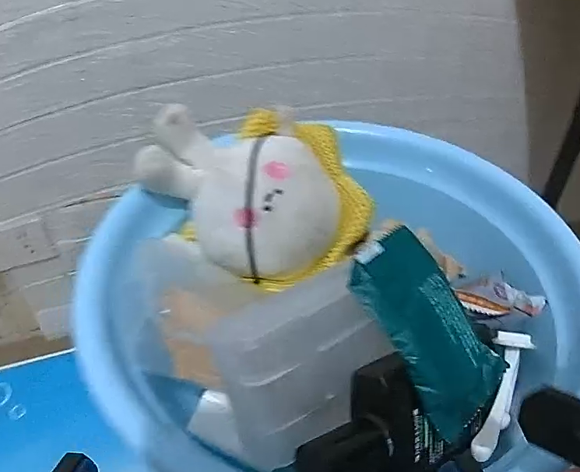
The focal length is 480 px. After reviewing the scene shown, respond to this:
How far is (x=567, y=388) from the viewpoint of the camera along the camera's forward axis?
0.575 ft

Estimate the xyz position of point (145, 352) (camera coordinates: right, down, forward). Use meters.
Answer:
(-0.064, 0.050, 0.199)

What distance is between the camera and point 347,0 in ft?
2.051

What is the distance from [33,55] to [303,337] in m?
0.570

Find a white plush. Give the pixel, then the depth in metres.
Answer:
(272, 213), 0.241 metres

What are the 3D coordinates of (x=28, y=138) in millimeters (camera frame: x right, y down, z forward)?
(-368, -156, 606)

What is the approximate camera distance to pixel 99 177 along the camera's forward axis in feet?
2.259

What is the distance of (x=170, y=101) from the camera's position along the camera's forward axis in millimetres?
652

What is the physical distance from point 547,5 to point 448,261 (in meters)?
0.691

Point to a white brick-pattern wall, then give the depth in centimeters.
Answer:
[186, 3], 56.7 centimeters

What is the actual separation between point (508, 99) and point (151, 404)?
860 mm

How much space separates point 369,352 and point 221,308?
7.4 centimetres

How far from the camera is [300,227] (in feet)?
0.804

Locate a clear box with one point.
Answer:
(303, 361)

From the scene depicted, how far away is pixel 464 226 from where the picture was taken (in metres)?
0.284

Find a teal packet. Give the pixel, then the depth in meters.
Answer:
(427, 330), 0.183 meters

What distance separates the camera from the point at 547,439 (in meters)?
0.118

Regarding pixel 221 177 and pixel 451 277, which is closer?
pixel 221 177

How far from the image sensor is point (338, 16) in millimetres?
639

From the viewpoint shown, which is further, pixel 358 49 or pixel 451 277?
pixel 358 49

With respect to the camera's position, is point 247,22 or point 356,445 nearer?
point 356,445
